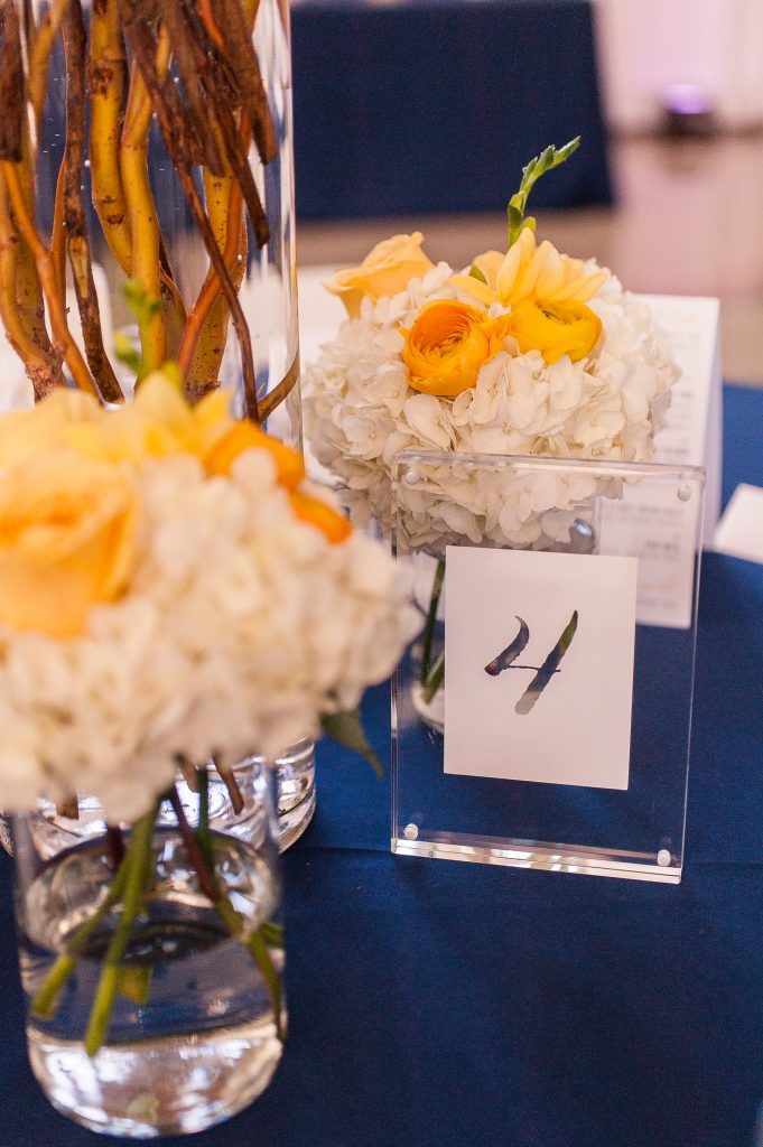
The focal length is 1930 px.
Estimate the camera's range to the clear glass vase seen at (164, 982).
~69.6 cm
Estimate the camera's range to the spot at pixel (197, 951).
~69.7 cm
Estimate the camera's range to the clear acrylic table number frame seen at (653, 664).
~84.6 cm
